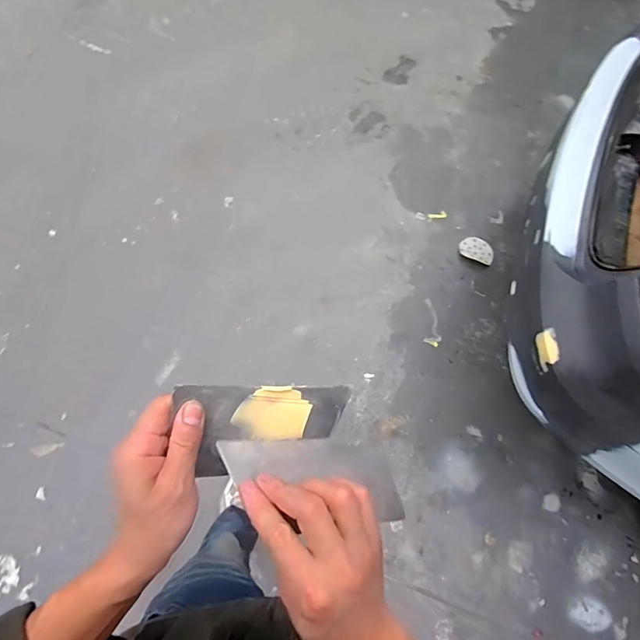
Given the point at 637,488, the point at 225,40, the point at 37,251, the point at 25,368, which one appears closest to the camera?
the point at 637,488

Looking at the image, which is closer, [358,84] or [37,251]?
[37,251]

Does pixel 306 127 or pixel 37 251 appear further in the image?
pixel 306 127

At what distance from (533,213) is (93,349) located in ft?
4.952

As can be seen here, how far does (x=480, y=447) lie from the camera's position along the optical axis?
4.856 feet

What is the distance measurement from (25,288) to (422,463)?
1.566 m

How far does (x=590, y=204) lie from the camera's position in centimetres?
109.2

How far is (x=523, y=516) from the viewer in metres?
1.381

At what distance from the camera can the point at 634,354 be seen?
84.4cm

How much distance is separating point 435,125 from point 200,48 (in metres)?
1.208

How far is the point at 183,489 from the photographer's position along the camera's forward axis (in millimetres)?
296

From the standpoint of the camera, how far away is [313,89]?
206.9 centimetres

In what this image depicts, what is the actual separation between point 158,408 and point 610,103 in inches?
58.26

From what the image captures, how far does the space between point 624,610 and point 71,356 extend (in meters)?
1.976

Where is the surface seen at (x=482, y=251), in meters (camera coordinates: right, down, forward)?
(0.663, -0.277, 1.759)

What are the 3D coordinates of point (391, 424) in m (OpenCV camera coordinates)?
(0.249, 0.362, 1.492)

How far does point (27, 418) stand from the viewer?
145.8 centimetres

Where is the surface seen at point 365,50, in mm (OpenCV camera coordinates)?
(228, -1342, 2199)

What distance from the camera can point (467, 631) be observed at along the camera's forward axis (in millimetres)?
1265

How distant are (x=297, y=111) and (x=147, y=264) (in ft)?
3.239

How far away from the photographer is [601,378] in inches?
35.82

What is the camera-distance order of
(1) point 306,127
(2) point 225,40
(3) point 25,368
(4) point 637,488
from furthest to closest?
(2) point 225,40
(1) point 306,127
(3) point 25,368
(4) point 637,488

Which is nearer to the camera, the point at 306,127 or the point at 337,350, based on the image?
the point at 337,350
